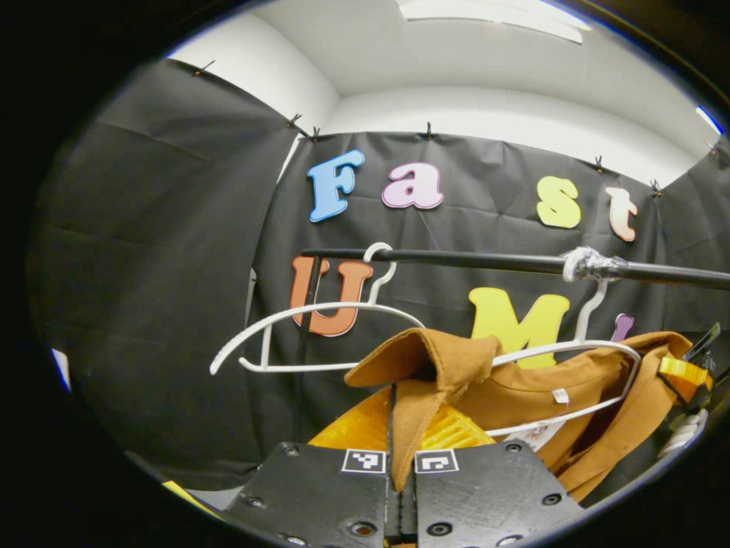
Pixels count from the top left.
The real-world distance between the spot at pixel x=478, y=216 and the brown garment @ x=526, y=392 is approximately 0.688 m.
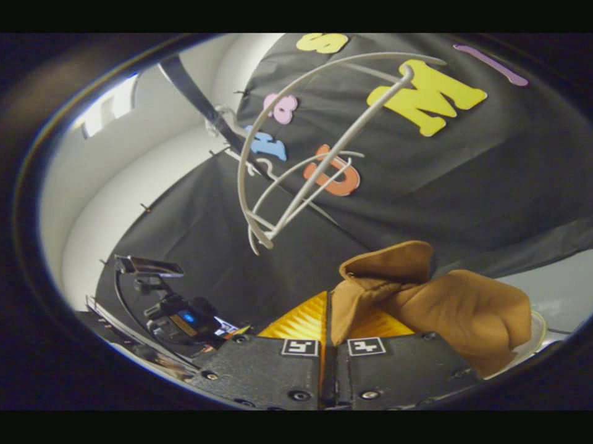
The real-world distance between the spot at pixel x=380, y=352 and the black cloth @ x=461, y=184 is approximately 0.732 m.
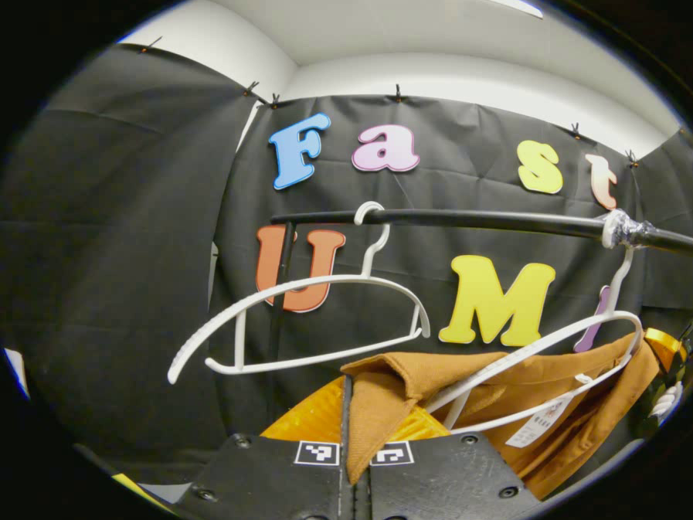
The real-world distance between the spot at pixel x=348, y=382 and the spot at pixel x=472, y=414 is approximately 0.102 m.
